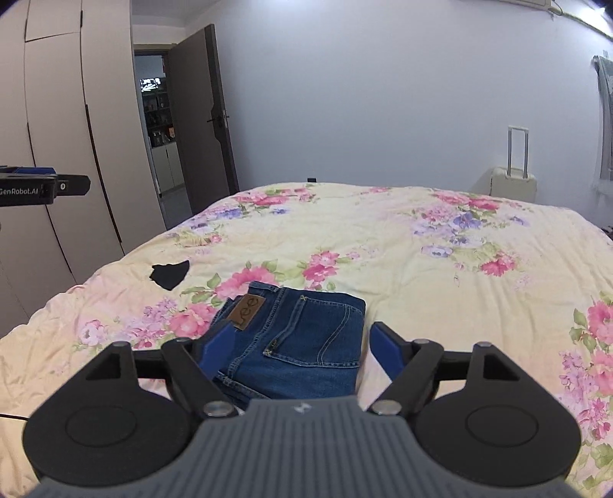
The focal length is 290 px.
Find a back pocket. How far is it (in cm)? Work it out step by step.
Location: (322, 334)
Endpoints: (285, 327), (361, 342)
Apparent span = sqrt((361 - 285)**2 + (342 - 327)**2) = 77 px
True span ~ 12.2 cm
Distance from the camera = focal length * true span / apparent span = 290 * 12.2 / 77 = 45.9 cm
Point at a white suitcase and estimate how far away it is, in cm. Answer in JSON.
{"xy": [513, 184], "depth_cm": 154.2}
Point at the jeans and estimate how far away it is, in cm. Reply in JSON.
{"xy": [301, 344], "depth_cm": 41.8}
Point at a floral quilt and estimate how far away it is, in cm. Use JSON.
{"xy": [458, 270], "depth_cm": 57.4}
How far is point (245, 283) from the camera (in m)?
0.643
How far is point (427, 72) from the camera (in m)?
1.612
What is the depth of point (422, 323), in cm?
46.1
